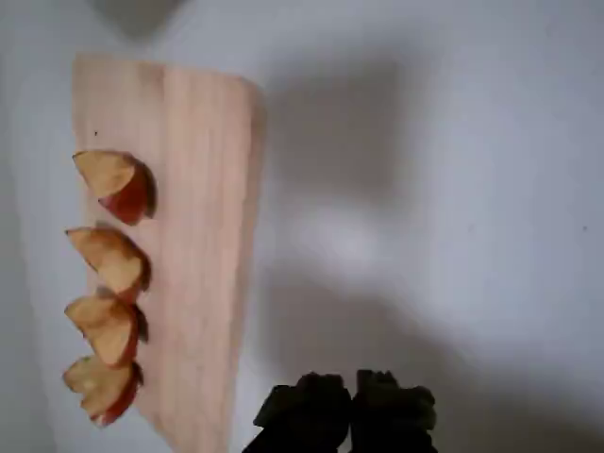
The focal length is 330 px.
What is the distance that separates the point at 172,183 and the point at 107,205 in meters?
0.031

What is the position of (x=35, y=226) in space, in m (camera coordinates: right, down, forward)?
(-0.265, -0.023, 0.363)

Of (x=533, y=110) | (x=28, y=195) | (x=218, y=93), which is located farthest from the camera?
(x=28, y=195)

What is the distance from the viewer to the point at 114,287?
0.174 m

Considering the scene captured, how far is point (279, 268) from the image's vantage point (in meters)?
0.137

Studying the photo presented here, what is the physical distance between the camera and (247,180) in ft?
0.432

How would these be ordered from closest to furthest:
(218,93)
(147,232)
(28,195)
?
(218,93) < (147,232) < (28,195)

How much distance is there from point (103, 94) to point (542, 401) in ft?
0.790

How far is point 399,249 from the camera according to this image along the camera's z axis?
103 millimetres

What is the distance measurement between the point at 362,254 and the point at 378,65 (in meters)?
0.057

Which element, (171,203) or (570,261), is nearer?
(570,261)

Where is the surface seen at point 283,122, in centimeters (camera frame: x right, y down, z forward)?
(0.3, -4.6, 12.1)

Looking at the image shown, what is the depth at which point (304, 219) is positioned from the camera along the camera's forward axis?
12.4cm

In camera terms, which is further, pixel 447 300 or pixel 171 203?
pixel 171 203

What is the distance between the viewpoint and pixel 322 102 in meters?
0.109

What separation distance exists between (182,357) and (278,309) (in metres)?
0.082

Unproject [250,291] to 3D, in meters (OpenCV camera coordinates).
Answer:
(-0.012, 0.020, 0.152)

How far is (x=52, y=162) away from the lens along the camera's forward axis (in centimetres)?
28.7

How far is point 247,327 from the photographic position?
160 millimetres

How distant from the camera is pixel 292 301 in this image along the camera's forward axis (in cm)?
13.7

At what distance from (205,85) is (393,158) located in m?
0.083

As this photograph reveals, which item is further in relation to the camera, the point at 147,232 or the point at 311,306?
the point at 147,232

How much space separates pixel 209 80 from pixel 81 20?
0.457ft
